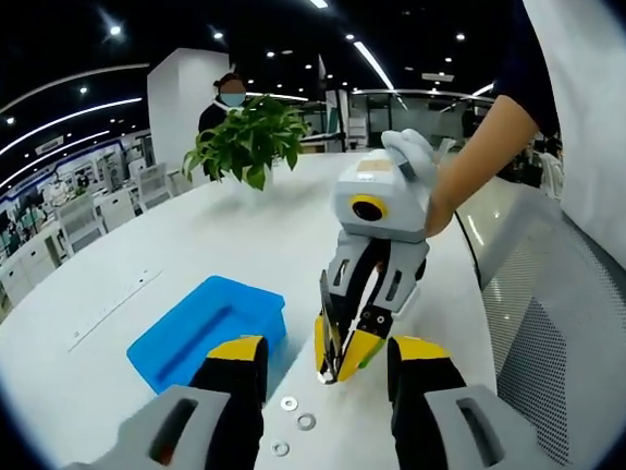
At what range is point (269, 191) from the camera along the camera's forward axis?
84.2 centimetres

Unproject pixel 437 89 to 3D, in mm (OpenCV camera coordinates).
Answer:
(2970, -3561, 4188)

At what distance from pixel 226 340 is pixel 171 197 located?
2812mm

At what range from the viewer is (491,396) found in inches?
1.69

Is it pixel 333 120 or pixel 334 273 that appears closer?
pixel 334 273

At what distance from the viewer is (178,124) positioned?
8.259 ft

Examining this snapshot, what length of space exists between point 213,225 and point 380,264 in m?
0.516

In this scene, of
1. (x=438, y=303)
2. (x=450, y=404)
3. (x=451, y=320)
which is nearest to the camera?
(x=450, y=404)

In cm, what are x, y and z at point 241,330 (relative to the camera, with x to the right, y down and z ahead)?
(-9.2, 12.0, 26.3)

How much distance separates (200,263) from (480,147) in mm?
494

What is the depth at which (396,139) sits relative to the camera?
0.514ft

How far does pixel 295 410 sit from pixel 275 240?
354 millimetres

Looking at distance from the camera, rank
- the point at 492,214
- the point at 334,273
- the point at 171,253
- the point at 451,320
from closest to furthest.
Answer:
the point at 334,273, the point at 451,320, the point at 171,253, the point at 492,214

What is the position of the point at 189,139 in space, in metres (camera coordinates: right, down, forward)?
(-1.720, -1.315, 2.660)

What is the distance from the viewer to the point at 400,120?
4.786 metres

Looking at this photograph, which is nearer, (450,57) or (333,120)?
(333,120)

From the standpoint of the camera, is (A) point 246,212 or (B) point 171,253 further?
(A) point 246,212

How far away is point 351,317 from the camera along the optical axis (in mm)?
189

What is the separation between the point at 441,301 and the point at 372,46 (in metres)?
4.672

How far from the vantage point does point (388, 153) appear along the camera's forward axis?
6.43 inches

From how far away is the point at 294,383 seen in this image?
0.639 ft

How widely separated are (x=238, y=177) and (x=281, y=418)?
0.586 meters

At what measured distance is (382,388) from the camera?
0.579 feet
